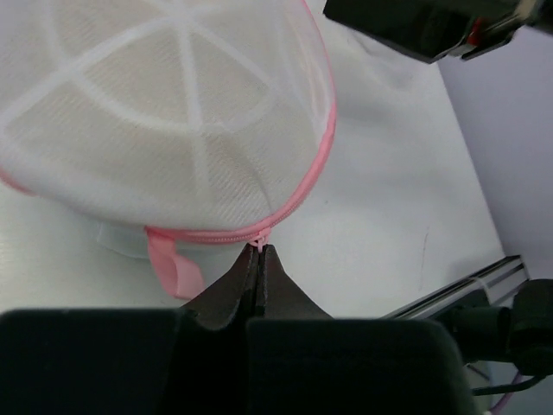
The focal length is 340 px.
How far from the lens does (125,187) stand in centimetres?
13.5

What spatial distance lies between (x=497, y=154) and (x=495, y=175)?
39mm

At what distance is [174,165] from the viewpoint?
140mm

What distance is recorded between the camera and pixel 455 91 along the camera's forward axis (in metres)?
0.68

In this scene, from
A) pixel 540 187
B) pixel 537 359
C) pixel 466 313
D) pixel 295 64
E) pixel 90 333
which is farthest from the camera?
pixel 540 187

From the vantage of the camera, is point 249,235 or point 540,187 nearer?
point 249,235

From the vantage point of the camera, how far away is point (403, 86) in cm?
55.0

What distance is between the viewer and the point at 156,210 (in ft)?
0.46

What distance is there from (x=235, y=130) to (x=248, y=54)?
0.04m

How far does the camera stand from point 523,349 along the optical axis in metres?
0.34

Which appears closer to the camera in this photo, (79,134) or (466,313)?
(79,134)

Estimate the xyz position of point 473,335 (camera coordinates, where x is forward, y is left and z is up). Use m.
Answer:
(0.395, -0.235, -0.148)

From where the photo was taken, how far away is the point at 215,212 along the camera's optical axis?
14.4 cm

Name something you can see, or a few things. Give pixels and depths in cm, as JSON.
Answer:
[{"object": "laundry bag", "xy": [174, 130], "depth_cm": 14.0}]

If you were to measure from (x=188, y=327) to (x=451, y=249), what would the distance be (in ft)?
1.76

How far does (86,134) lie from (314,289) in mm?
253

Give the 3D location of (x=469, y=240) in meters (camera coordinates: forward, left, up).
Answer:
(0.536, -0.311, -0.050)

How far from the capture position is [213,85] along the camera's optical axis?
0.476 ft
